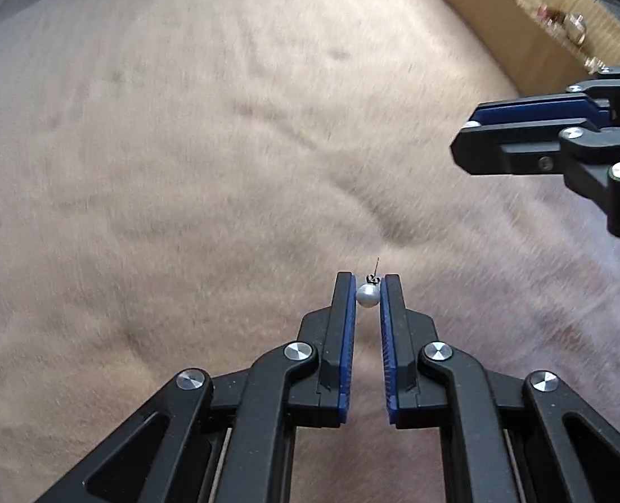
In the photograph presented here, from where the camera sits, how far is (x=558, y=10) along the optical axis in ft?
0.742

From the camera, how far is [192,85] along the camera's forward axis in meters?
0.193

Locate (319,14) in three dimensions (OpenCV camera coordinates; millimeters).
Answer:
(1, -183, 225)

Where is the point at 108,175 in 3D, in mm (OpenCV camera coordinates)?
(-116, -37, 169)

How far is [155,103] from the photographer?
0.187m

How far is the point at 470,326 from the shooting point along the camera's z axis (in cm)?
15.0

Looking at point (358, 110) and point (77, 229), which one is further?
point (358, 110)

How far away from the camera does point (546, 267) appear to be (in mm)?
160

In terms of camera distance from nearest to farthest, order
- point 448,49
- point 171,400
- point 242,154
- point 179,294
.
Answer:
point 171,400 < point 179,294 < point 242,154 < point 448,49

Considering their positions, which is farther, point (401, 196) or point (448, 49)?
point (448, 49)

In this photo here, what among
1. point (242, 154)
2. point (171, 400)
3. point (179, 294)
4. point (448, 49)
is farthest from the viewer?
point (448, 49)

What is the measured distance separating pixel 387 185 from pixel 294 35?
136 mm

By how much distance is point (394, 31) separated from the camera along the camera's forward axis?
221 mm

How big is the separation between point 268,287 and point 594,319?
0.183 m

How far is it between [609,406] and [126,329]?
10.28 inches

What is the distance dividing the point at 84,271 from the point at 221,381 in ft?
0.390

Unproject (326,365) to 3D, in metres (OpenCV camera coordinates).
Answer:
(0.003, 0.028, 0.081)

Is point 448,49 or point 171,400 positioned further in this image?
point 448,49

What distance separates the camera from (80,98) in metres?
0.187

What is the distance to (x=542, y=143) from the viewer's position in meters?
0.090

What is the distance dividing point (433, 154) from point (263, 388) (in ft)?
0.525

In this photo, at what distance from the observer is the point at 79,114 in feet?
0.600

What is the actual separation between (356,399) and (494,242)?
0.349 ft
